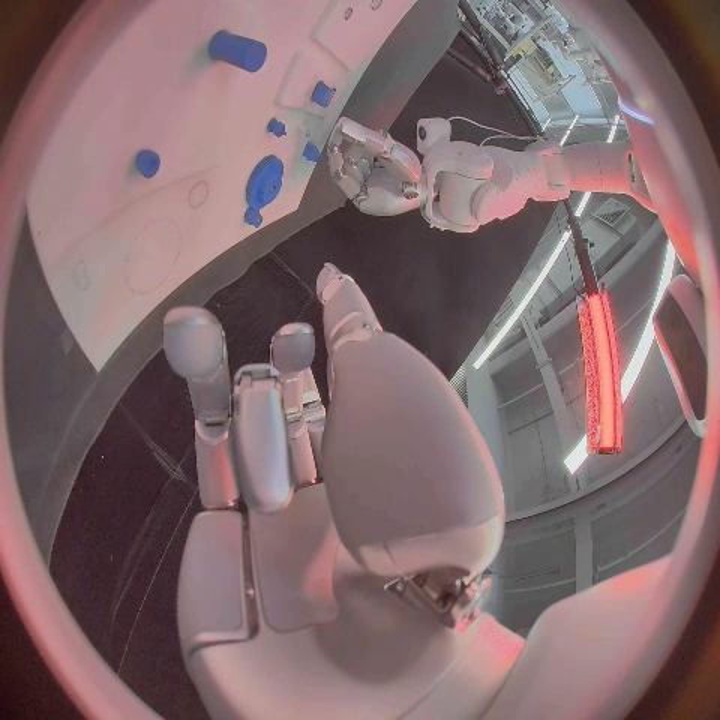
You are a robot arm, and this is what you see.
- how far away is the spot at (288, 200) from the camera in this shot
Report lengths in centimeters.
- ~31cm
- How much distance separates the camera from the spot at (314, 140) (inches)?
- ~10in
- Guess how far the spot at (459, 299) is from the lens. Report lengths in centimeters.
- ~111cm
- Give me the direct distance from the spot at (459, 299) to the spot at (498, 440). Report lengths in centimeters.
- ~178cm
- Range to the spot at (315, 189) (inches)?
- ~15in
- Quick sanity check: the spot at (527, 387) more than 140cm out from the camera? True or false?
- true
